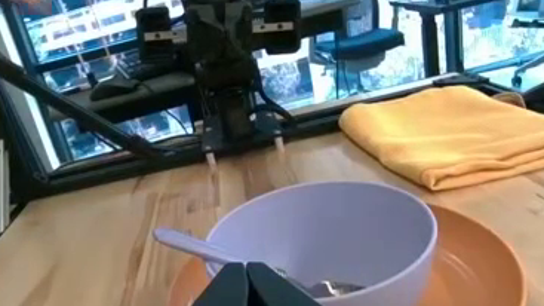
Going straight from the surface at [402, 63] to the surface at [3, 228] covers 3.39 m.
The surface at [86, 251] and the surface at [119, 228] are 0.06 m apart.
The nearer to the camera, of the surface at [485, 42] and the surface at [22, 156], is the surface at [22, 156].
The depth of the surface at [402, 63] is 3.70 m.
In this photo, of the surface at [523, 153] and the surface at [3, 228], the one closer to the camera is the surface at [523, 153].
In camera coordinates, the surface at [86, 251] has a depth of 0.53 m.
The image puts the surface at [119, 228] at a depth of 0.58 m.
